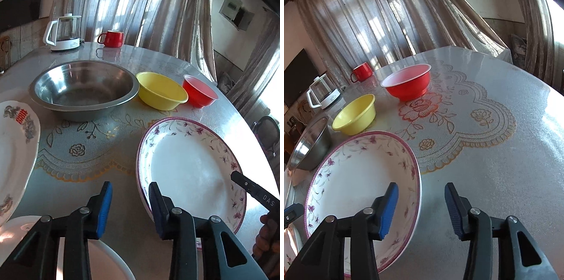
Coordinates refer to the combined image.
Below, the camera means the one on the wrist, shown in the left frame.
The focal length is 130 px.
### Can you tell how far the spot at <231, 101> is from the camera? Round it. Tell me briefly.
191 centimetres from the camera.

### What's the range from the camera to the spot at <58, 63>? Round it. Answer in a sentence.
The camera is 30 centimetres from the spot at <58, 63>.

### depth of the purple-rimmed floral plate near <190, 164>
Round it. Tell me briefly.
Roughly 19 centimetres from the viewpoint.

